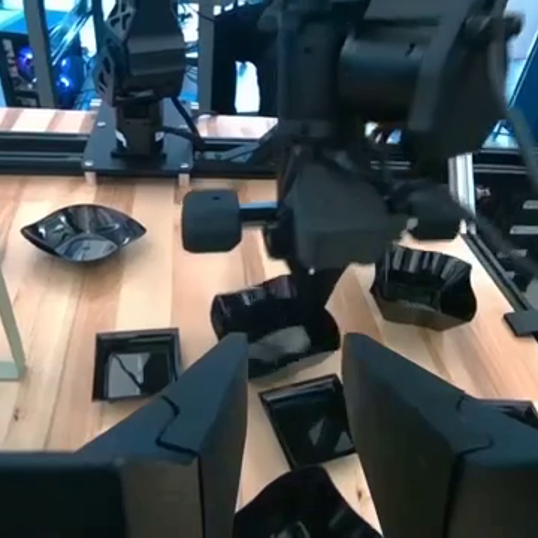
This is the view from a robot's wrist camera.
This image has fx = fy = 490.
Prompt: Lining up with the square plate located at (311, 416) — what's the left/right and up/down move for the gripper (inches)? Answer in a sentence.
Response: You point straight at the square plate located at (311, 416) after moving 1.1 inches to the right and 6.0 inches down.

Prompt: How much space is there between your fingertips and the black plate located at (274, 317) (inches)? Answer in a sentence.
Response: The distance separating the black plate located at (274, 317) from the fingertips is 9.8 inches.

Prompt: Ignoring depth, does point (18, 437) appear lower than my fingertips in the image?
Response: Yes.

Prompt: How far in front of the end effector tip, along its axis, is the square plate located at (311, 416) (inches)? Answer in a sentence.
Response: The square plate located at (311, 416) lies ahead of the gripper tips, along the gripper axis, by 7.4 inches.

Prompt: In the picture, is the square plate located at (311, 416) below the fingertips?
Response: Yes.

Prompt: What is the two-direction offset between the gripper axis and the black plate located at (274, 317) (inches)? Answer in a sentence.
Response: In the gripper's frame, pointing the fingers straight at the black plate located at (274, 317) calls for a shift of 0.1 inches to the right and 3.8 inches down.

